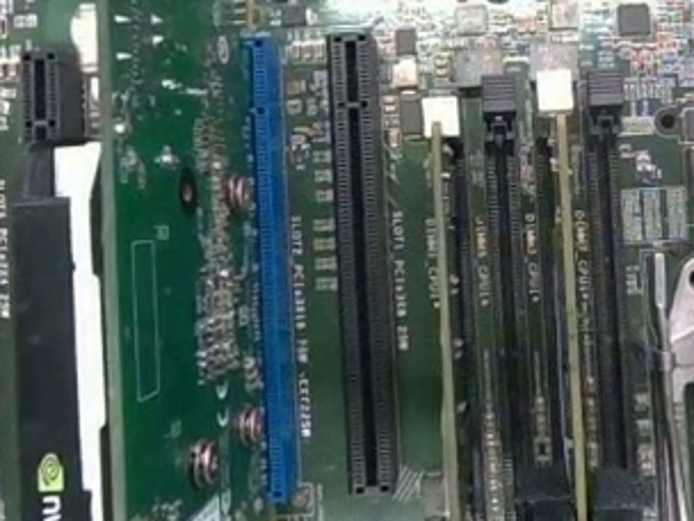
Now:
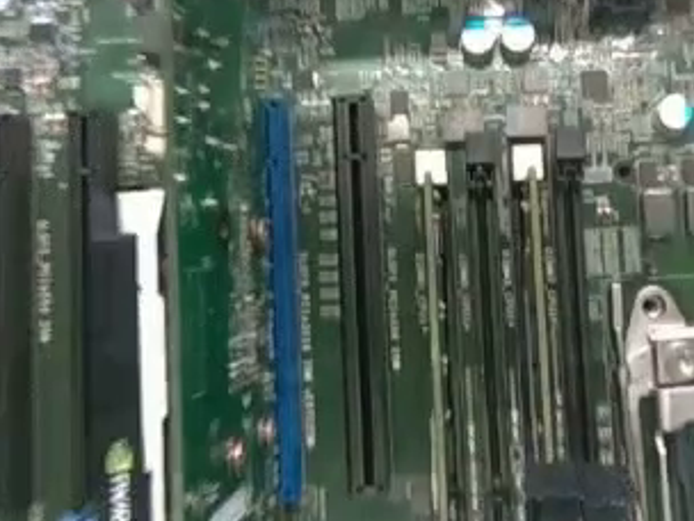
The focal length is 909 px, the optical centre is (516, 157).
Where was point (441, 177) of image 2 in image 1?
[453, 128]
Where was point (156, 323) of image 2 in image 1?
[91, 307]
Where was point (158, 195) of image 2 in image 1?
[95, 149]
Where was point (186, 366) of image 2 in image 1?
[130, 362]
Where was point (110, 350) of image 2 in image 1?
[36, 342]
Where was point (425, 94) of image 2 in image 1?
[436, 33]
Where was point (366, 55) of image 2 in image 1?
out of view
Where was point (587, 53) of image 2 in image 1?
out of view
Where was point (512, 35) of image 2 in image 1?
out of view
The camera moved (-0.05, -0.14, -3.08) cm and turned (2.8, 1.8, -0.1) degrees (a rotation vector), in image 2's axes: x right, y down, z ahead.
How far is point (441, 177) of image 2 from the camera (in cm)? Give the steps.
Same point in image 1: (453, 128)
Lens distortion: small
With the camera's turn undone = (453, 128) rotated by (-2.8, -1.8, 0.1) degrees = (424, 172)
Disparity in x = 424 - 441 = -17 px
Pixels from centre = 424 - 516 = -92 px
Depth = (focal length * move right - pixels from centre * move ahead) / disparity = (909 * (-0.05) - (-92) * (-3.08)) / (-17) = (-45.45 - 283.36) / (-17) = -328.81 / (-17) = 19.3 cm
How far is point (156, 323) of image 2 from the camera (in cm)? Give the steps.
Same point in image 1: (91, 307)
Lens distortion: small
With the camera's turn undone = (91, 307) rotated by (-2.8, -1.8, 0.1) degrees = (51, 355)
Disparity in x = 51 - 156 = -105 px
Pixels from centre = 51 - 516 = -465 px
Depth = (focal length * move right - pixels from centre * move ahead) / disparity = (909 * (-0.05) - (-465) * (-3.08)) / (-105) = (-45.45 - 1432.2) / (-105) = -1477.65 / (-105) = 14.1 cm
